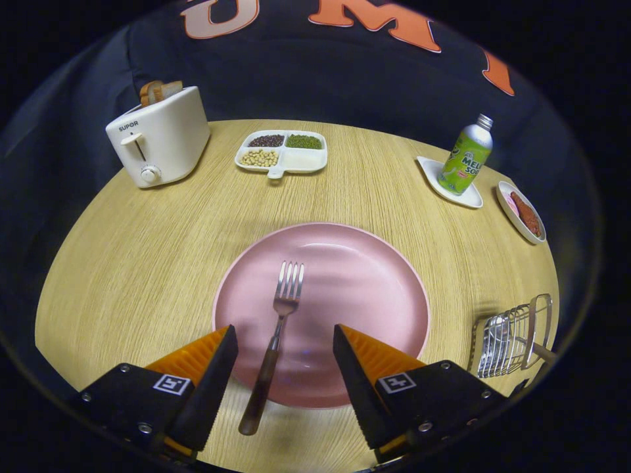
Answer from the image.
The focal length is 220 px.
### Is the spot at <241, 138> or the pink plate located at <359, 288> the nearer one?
the pink plate located at <359, 288>

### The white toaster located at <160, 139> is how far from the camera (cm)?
~21.3 centimetres

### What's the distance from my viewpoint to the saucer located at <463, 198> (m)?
~0.331 metres

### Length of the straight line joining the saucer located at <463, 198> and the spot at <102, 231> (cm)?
~62.9 centimetres

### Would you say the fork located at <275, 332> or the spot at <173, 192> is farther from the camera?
the spot at <173, 192>

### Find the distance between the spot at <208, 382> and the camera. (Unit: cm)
~6.6 centimetres

